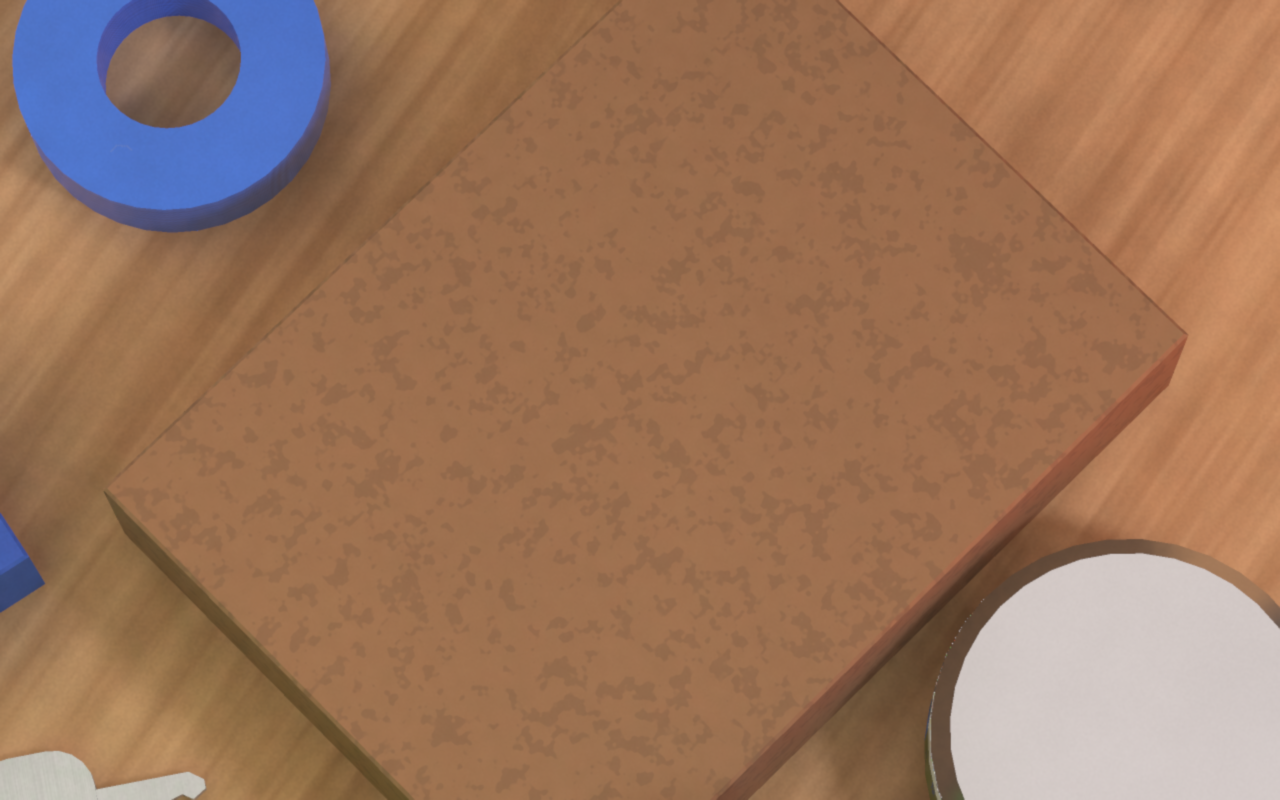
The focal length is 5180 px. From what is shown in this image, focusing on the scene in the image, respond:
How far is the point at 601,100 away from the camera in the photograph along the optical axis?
3.648ft

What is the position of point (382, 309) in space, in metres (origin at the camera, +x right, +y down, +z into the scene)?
(-0.055, -0.019, 1.102)

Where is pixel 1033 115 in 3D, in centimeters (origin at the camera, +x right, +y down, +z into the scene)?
(8.8, -6.4, 116.0)

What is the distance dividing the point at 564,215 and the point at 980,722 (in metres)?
0.139

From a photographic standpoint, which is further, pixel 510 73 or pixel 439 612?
pixel 510 73

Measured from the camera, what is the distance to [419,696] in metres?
1.082

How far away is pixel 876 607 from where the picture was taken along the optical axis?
3.563 ft

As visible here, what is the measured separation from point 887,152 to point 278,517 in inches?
5.97

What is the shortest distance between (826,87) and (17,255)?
18.7 cm

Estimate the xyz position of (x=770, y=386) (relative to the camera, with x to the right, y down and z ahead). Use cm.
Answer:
(2.8, -0.3, 109.7)

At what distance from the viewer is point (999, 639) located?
109.7 cm

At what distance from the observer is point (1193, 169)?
45.54 inches

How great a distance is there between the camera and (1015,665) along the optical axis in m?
1.095

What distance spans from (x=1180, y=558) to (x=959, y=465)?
0.052 metres

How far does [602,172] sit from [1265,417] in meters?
0.159

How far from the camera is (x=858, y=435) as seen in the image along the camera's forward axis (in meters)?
1.095

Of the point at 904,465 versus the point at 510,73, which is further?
the point at 510,73

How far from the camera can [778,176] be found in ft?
3.635

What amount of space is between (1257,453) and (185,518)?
0.779 ft

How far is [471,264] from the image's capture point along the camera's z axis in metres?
1.104
